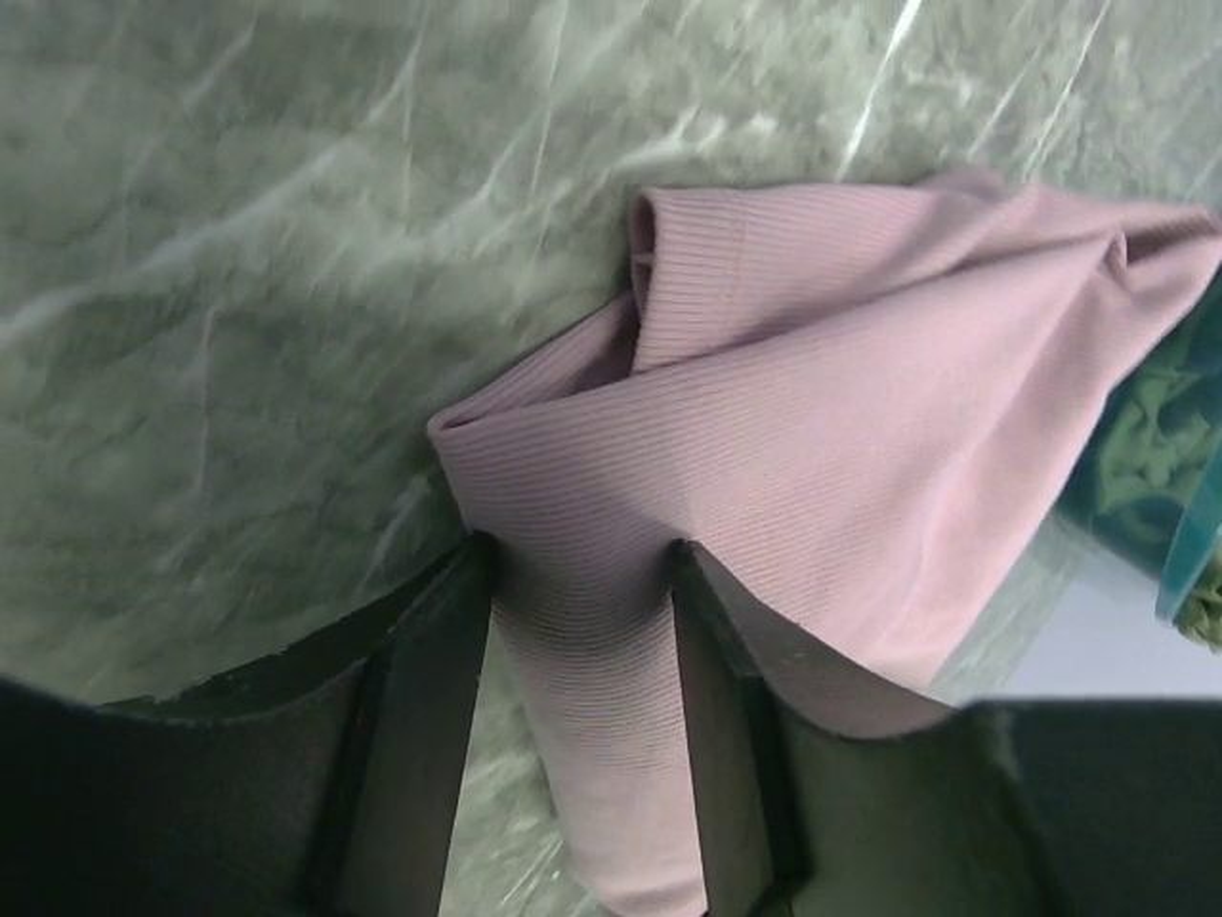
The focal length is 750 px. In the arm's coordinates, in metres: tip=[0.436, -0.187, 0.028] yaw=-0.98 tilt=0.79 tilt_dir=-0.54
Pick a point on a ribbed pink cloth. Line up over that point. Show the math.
Ribbed pink cloth: at (846, 383)
Where the gripper would land: (578, 552)
Gap right in the image ≈ 0.067 m
Gap up in the image ≈ 0.021 m
Image right, in the arm's axes = (cos(yaw), sin(yaw)) = (cos(-0.98), sin(-0.98)) = (0.557, -0.830)
Image up, in the arm's axes = (-sin(yaw), cos(yaw)) = (0.830, 0.557)
Move = gap right × image right + gap up × image up = 0.067 × (0.557, -0.830) + 0.021 × (0.830, 0.557) = (0.055, -0.044) m
Goal = tip + move = (0.436, -0.187) + (0.055, -0.044) = (0.491, -0.231) m
Distance to move = √(0.055² + (-0.044)²) = 0.070 m
Lined up before moving (within 0.02 m)? 0.070 ≥ 0.02, so no
